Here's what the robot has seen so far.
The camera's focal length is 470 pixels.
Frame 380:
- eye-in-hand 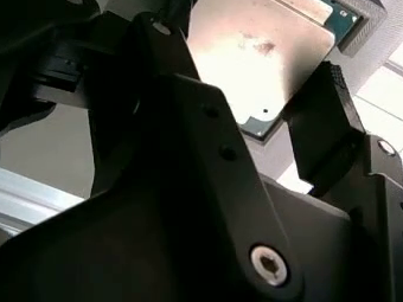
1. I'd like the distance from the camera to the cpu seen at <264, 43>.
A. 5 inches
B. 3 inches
A.
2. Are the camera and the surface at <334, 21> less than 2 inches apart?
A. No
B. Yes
A.
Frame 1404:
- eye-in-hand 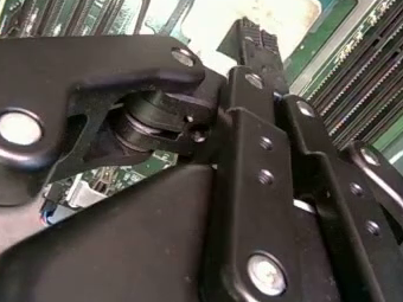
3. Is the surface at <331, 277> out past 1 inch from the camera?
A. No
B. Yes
B.
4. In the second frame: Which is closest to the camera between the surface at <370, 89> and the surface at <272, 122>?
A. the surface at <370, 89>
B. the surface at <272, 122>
B.
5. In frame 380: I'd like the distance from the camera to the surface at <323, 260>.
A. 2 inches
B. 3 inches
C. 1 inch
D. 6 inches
B.
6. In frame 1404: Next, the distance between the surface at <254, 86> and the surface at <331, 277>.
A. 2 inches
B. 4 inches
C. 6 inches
A.
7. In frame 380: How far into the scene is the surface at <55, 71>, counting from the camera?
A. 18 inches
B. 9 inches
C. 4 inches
C.
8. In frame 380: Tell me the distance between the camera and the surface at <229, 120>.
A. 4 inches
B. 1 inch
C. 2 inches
A.
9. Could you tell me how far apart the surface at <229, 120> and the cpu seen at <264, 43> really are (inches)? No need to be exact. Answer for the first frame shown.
2 inches.
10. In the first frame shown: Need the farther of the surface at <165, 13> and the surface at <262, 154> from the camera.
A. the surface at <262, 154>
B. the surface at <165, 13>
A.
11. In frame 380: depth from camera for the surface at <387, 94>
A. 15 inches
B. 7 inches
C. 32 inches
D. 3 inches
B.
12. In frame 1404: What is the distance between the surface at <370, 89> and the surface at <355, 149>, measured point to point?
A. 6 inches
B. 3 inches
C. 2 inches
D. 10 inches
B.
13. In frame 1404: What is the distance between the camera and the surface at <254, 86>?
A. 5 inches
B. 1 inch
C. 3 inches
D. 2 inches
A.
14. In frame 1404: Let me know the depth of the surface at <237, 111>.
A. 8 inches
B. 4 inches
B.
